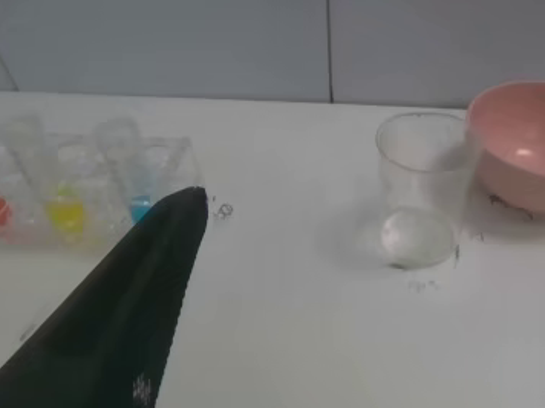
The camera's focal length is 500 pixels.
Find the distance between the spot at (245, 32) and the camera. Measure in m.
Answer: 0.563 metres
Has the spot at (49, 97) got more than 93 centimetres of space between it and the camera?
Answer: nope
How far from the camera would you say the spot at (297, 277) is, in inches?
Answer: 16.3 inches
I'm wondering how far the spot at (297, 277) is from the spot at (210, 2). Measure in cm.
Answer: 31.6 centimetres
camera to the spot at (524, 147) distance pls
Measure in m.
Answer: 0.467 metres
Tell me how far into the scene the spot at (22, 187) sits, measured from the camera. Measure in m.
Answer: 0.463 metres
